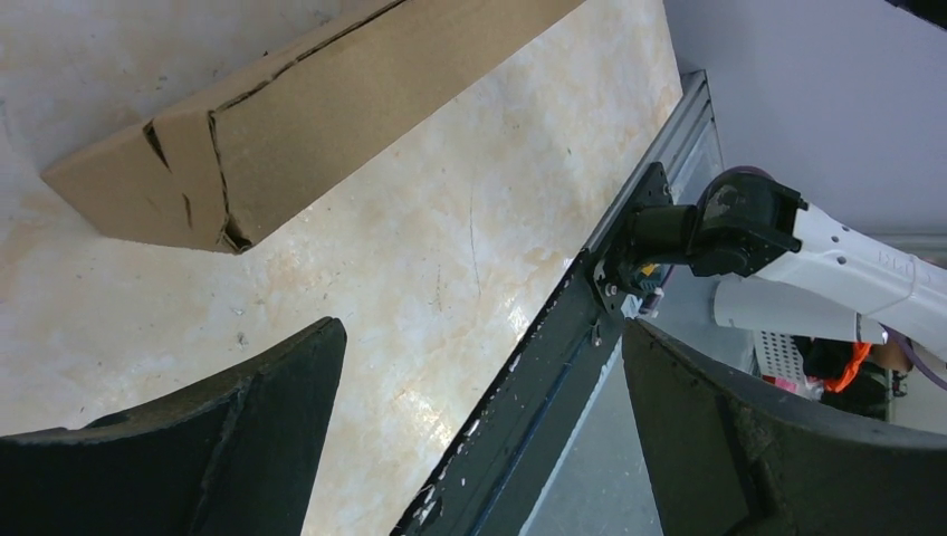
required lateral move for the box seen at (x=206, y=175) - left
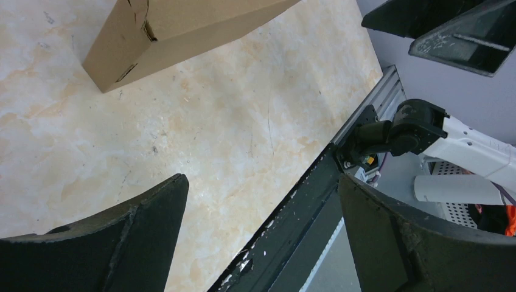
required lateral move for the box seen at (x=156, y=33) - left
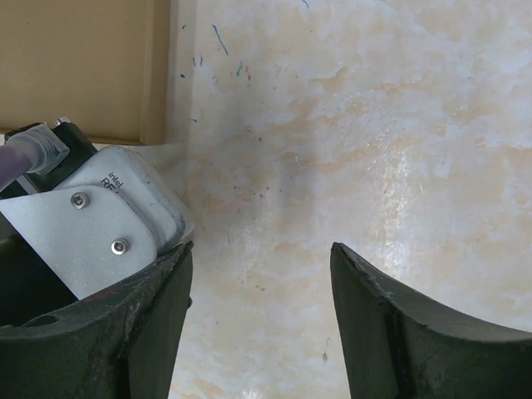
required lateral move for the box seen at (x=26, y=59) - left
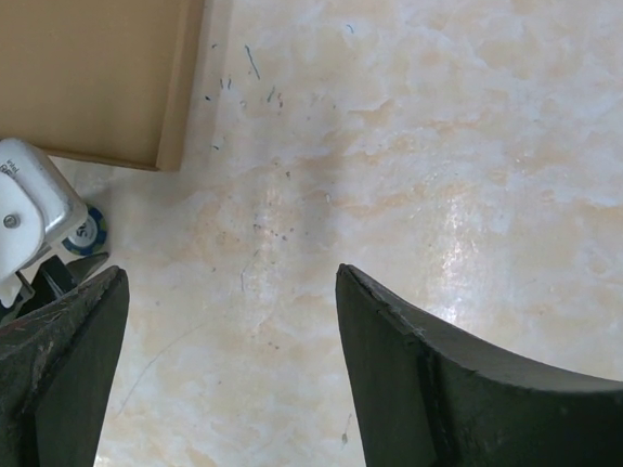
required lateral move for the blue poker chip - left
